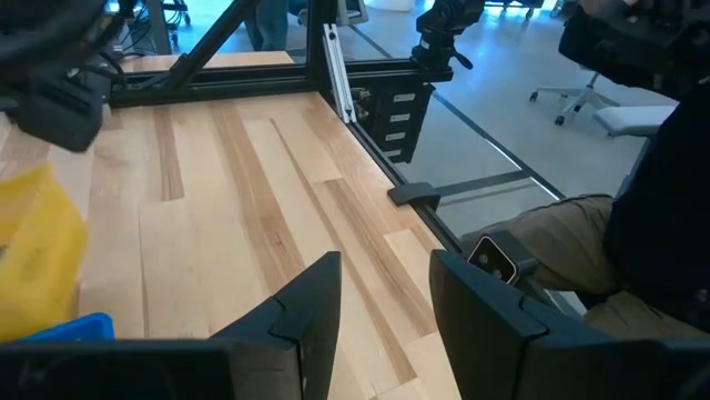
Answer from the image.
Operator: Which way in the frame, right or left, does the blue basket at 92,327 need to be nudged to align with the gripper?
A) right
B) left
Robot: A
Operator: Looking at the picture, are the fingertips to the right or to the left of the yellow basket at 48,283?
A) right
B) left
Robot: A
